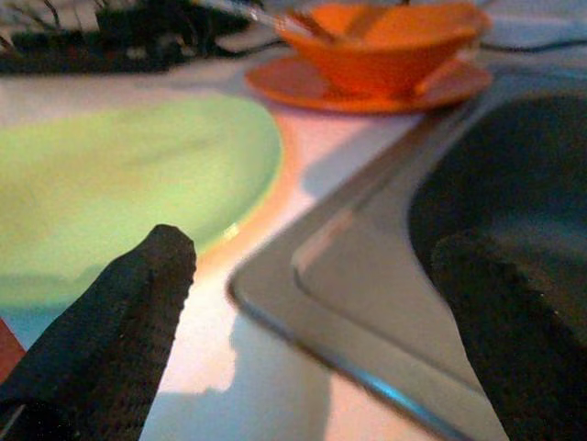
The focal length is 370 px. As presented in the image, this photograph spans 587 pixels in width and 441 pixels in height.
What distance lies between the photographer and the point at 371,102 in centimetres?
31.7

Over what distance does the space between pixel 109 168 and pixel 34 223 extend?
0.062m

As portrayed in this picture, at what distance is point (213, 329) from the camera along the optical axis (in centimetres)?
14.9

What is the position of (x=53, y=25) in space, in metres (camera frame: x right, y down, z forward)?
(-0.372, -0.298, 0.570)

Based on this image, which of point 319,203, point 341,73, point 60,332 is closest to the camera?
point 60,332

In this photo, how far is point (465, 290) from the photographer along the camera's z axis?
0.085 metres

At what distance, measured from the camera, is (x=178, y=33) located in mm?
484

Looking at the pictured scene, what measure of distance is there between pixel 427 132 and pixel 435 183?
0.163ft

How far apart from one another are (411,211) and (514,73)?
0.265m

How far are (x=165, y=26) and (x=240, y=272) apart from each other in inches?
17.05

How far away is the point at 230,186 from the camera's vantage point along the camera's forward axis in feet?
0.711

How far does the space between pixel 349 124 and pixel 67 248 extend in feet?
0.712

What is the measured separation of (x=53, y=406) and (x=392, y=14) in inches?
17.18

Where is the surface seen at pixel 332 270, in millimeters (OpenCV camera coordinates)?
(18, 25, 169)

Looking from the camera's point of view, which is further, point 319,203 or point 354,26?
point 354,26

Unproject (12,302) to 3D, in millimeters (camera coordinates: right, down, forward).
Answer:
(-117, 36, 153)

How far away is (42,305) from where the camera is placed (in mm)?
151

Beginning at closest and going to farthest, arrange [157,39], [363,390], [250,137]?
[363,390]
[250,137]
[157,39]

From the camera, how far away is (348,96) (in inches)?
13.11

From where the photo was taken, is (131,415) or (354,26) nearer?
(131,415)

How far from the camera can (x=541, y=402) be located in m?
0.064

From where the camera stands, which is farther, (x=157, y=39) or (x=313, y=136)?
(x=157, y=39)

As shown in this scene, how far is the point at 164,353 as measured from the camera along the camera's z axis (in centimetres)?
7.9
